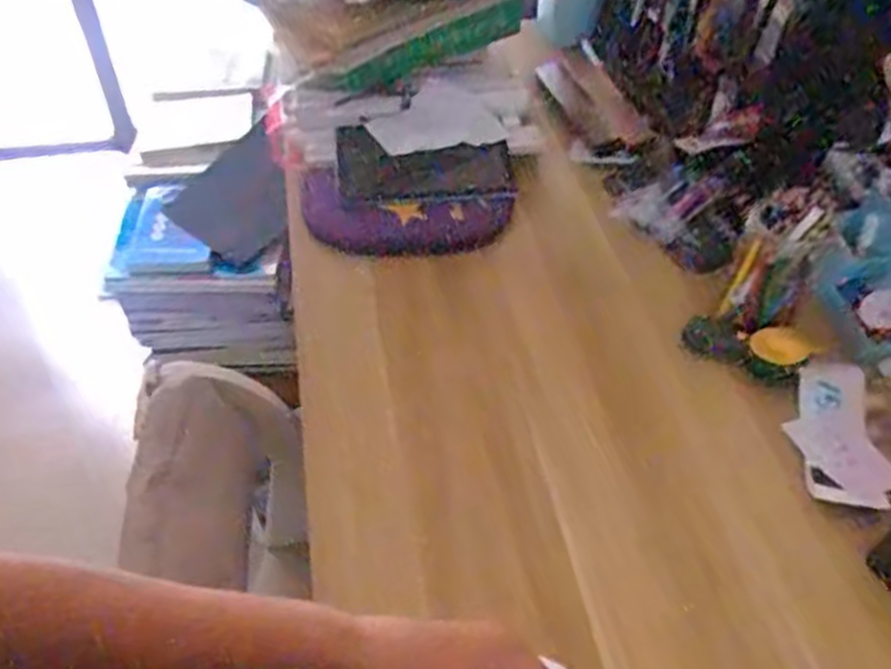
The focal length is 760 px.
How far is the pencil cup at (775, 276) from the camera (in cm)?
80.8
